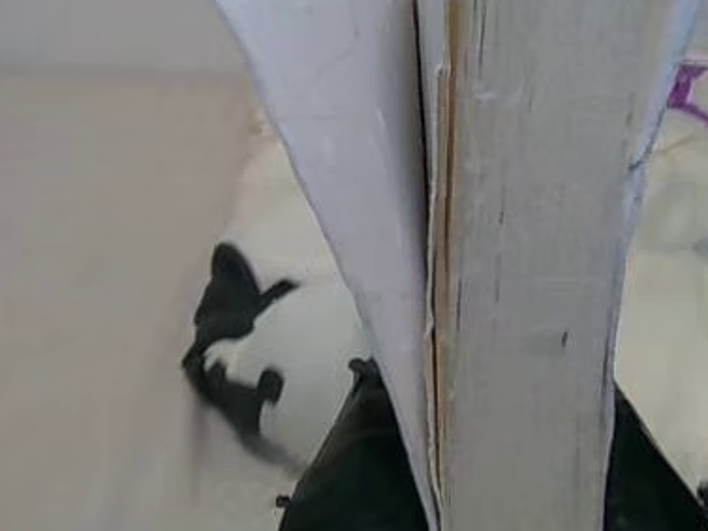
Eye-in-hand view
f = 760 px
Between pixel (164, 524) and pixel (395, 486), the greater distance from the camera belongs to pixel (164, 524).
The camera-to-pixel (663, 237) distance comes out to 21.8 inches.
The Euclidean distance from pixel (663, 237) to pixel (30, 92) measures 27.1 inches.
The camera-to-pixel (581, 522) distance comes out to 2.4 inches.
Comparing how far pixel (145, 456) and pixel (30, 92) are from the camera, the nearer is pixel (145, 456).
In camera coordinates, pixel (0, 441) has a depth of 16.6 inches.
